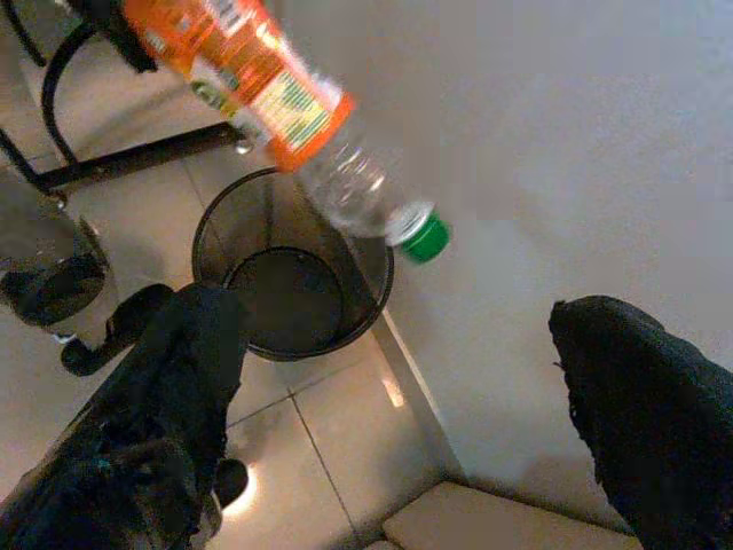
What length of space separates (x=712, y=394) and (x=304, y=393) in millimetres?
795

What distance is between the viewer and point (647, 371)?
0.07m

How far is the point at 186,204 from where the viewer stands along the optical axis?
0.79 meters

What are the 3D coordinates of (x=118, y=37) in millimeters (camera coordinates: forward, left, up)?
(203, 106, 103)

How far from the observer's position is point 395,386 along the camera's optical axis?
0.85 metres

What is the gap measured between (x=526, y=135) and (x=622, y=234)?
0.10m

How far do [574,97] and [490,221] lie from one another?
149 millimetres

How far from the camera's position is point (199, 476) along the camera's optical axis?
2.85 inches

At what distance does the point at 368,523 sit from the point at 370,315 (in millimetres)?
390

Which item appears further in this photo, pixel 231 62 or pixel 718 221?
pixel 718 221

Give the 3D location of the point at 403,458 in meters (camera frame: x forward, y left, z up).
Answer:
(0.834, -0.072, -0.330)

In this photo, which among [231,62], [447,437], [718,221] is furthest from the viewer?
[447,437]

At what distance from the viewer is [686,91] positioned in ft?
0.80

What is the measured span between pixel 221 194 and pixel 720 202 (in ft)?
1.77

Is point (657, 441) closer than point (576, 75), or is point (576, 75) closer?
point (657, 441)

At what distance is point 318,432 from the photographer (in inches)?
32.02

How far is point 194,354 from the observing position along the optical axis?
0.249 ft

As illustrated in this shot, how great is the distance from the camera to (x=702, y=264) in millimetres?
272

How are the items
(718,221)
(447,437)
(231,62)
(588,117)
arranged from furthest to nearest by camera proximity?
(447,437) → (588,117) → (718,221) → (231,62)

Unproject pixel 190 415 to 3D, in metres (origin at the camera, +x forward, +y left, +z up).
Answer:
(0.073, 0.027, -0.022)

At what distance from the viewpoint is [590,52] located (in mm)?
283

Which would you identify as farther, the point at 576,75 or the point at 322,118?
the point at 576,75

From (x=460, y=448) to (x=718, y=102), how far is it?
2.029 ft
